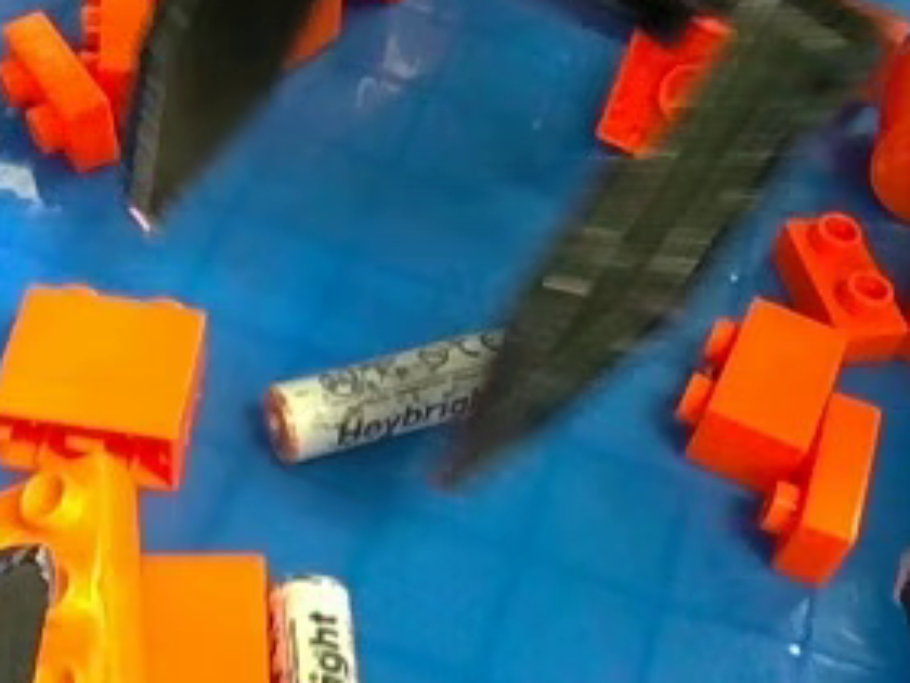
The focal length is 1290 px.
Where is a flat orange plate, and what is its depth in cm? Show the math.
Location: (206, 665)
Endpoints: (151, 669), (268, 669)
Apparent span = 268 - 151 = 117 px
Physical span ≈ 1.5 cm
Distance = focal length · physical span / apparent span = 1290 · 1.5 / 117 = 16.5 cm
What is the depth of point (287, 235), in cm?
23.6
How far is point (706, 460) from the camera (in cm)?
21.5
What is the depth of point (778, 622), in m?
0.202
